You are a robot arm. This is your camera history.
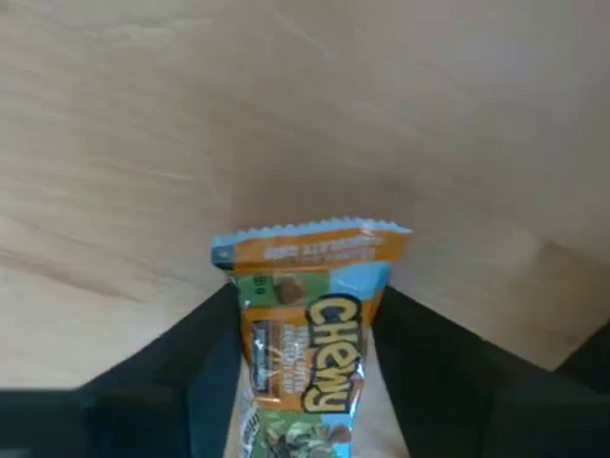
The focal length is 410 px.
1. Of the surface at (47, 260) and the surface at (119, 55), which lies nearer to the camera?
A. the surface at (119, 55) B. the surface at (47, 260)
A.
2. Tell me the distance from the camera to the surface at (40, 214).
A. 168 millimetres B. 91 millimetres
B.
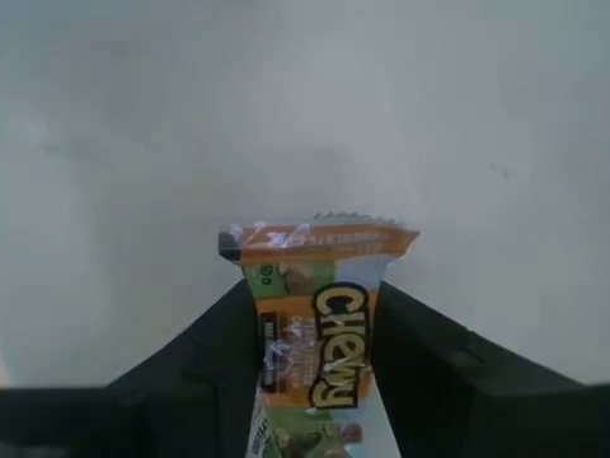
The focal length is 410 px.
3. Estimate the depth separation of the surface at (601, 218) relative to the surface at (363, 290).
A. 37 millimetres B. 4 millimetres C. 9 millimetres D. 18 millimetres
A.
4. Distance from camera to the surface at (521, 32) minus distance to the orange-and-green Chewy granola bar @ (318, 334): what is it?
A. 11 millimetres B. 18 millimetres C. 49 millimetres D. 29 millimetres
D.
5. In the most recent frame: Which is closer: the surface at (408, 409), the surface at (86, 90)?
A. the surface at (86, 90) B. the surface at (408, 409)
B.
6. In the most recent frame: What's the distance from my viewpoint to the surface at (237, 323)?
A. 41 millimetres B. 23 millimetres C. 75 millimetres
C.
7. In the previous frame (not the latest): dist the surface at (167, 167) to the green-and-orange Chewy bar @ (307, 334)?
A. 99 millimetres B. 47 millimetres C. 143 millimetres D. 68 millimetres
B.
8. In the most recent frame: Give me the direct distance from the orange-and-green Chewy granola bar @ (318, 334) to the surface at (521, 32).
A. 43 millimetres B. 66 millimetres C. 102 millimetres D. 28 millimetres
C.
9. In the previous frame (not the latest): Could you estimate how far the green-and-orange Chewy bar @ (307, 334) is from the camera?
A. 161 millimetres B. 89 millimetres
B.
